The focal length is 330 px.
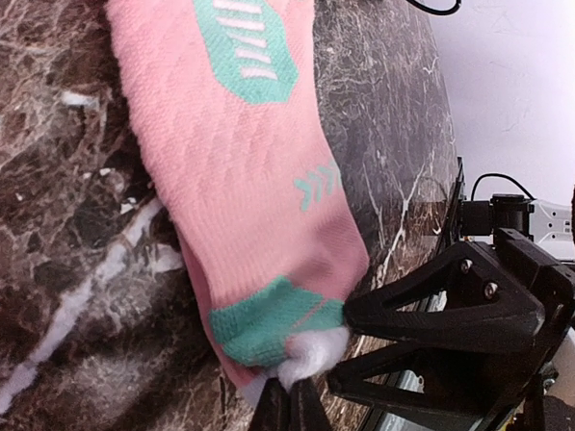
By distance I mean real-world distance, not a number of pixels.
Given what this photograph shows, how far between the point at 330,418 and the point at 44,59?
0.229 metres

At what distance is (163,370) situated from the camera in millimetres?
93

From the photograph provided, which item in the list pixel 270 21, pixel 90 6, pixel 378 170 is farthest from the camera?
pixel 378 170

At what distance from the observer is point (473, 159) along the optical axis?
66.6 centimetres

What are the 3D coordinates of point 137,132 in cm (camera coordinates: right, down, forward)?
(-4.2, -2.3, 8.4)

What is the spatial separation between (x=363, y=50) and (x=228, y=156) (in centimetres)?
18.3

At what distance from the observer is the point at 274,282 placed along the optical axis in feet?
0.385

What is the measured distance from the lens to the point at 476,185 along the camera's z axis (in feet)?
2.263

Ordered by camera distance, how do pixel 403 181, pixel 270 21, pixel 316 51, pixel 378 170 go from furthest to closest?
pixel 403 181
pixel 378 170
pixel 316 51
pixel 270 21

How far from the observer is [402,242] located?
286 mm

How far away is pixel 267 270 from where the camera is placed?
0.377 ft

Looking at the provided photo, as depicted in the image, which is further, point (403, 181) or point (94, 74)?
point (403, 181)

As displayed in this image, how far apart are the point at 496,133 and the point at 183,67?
729mm

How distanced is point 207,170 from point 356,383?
0.365ft

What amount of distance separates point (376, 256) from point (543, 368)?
0.143m

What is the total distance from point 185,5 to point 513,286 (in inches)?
6.31

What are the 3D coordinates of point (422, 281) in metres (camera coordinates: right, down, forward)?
(0.060, 0.029, 0.138)

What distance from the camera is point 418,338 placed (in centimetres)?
11.3

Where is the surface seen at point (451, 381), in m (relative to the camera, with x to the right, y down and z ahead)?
(0.083, 0.083, 0.138)

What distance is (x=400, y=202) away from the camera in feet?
0.921

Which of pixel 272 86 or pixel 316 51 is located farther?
pixel 316 51

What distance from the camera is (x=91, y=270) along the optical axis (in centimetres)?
7.7
